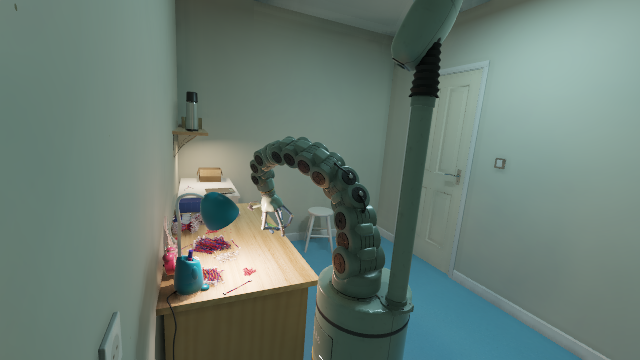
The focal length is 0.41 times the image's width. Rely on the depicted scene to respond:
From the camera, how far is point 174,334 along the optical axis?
3.051ft

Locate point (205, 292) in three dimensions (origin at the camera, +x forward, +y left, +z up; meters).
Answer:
(1.017, 0.423, -0.415)

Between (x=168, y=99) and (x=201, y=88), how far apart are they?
46.45 inches

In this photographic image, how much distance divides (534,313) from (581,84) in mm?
1664

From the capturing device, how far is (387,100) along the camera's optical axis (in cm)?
355.2

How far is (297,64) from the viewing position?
2.98 meters

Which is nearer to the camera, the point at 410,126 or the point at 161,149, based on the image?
the point at 410,126

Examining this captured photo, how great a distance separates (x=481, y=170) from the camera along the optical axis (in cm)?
245.2

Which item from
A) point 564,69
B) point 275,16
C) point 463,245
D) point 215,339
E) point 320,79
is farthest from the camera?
point 320,79

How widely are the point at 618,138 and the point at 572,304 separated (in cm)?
112.0

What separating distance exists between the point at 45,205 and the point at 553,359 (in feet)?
8.61

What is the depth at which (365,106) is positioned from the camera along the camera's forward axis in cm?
343.5

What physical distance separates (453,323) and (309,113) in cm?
241.1

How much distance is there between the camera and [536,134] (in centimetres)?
205.7

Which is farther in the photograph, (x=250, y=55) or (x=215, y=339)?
(x=250, y=55)

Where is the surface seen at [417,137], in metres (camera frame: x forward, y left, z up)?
(0.667, -0.236, 0.103)

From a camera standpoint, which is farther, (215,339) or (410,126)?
(215,339)

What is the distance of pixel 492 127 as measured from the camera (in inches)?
92.79

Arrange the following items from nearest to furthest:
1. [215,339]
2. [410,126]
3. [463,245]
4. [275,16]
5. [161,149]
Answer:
[410,126] < [215,339] < [161,149] < [463,245] < [275,16]

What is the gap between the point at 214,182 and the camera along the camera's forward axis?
261.0 centimetres

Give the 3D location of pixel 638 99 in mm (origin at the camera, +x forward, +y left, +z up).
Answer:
(1585, -1832, 463)

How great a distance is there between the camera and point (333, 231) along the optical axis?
11.771 feet

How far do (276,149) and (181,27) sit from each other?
7.602 feet
